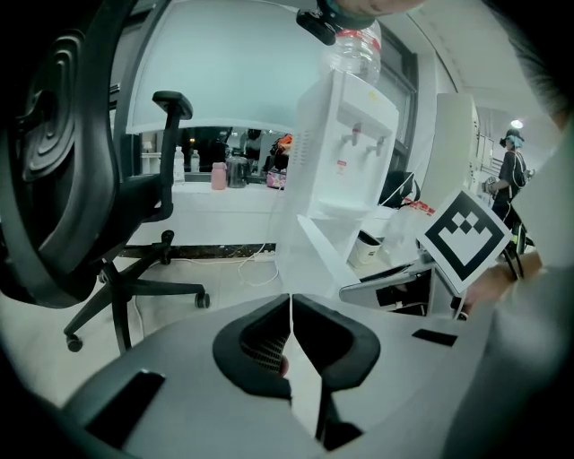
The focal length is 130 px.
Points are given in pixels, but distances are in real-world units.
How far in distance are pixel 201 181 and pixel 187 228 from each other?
330mm

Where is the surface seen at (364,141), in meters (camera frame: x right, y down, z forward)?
(0.240, -0.283, 0.360)

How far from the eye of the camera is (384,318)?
0.060 meters

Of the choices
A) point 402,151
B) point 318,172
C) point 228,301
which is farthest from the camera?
point 402,151

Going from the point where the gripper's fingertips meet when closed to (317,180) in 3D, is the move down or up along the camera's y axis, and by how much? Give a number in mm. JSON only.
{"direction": "up", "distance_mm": 183}

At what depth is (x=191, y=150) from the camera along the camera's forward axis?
0.783 meters

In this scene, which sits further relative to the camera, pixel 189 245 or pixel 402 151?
pixel 402 151

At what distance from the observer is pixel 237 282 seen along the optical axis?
1.939ft

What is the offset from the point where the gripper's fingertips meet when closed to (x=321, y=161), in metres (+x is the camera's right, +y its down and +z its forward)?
(0.074, -0.228, 0.217)

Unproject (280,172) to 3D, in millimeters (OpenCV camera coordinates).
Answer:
(-53, -315, 726)

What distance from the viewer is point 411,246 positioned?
30.40 inches

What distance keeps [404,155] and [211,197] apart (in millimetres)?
1933

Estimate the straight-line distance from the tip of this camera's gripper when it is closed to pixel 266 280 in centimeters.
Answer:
57.8

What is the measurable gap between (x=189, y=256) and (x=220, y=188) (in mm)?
412

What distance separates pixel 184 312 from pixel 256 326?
58.2 cm

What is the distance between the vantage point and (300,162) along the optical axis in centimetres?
43.8

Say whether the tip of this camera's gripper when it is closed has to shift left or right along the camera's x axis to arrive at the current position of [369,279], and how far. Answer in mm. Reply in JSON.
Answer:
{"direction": "right", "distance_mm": 113}

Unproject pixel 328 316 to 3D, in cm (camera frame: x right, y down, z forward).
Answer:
(2.2, 5.1, 6.9)

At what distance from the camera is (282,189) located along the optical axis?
747 millimetres

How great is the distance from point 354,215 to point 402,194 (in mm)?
971

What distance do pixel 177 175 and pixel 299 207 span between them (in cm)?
71.7

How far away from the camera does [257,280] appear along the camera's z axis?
0.630 meters

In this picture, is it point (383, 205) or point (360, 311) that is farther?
point (383, 205)

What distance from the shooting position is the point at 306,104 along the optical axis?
37.1 cm

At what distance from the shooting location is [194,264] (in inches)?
24.66

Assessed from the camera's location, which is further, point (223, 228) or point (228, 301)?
point (223, 228)

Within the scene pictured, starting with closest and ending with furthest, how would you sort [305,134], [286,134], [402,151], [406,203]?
[305,134], [286,134], [406,203], [402,151]
